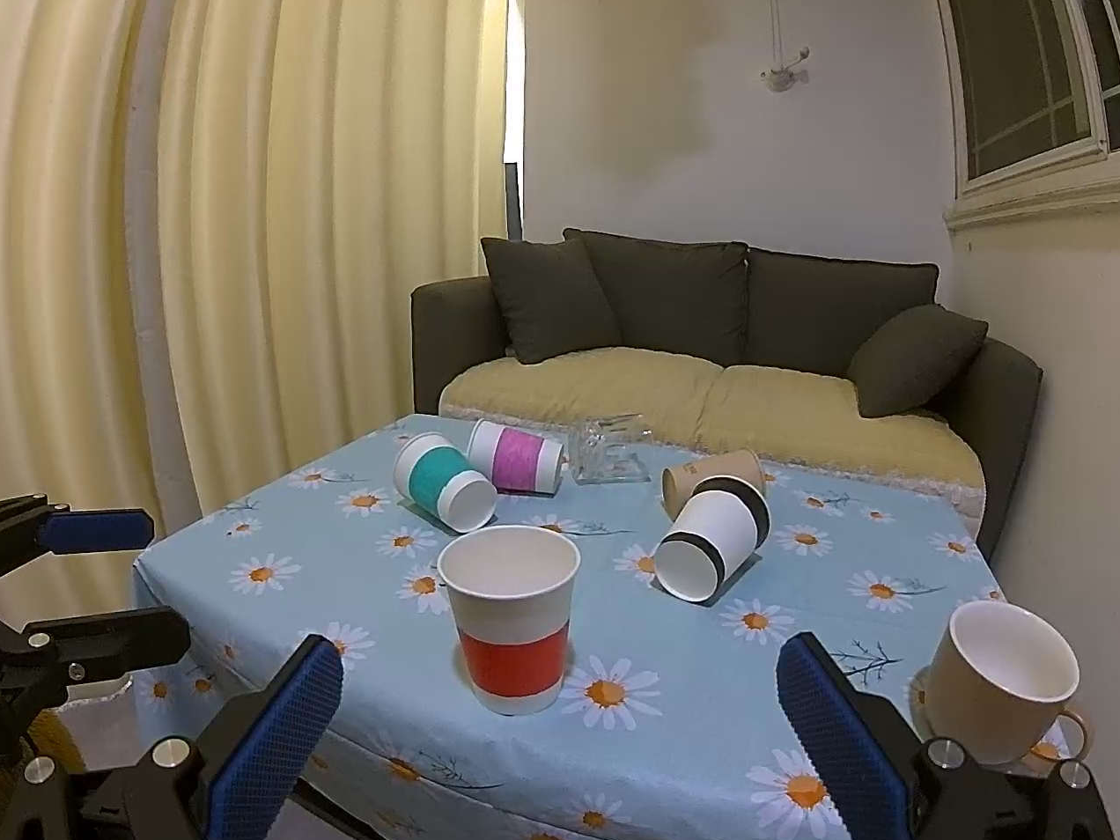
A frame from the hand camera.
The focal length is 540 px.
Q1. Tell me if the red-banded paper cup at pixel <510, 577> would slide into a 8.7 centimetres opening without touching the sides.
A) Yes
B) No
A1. A) Yes

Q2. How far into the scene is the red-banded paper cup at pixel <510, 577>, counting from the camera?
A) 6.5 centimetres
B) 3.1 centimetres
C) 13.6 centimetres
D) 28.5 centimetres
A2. D) 28.5 centimetres

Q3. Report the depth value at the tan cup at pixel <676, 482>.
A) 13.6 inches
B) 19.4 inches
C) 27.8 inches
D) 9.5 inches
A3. B) 19.4 inches

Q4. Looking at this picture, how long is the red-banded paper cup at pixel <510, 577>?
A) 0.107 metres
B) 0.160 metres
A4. A) 0.107 metres

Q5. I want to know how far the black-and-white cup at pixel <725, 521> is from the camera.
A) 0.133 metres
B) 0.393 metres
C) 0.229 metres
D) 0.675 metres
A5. B) 0.393 metres

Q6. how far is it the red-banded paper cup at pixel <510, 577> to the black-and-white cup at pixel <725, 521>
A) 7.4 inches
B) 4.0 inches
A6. A) 7.4 inches

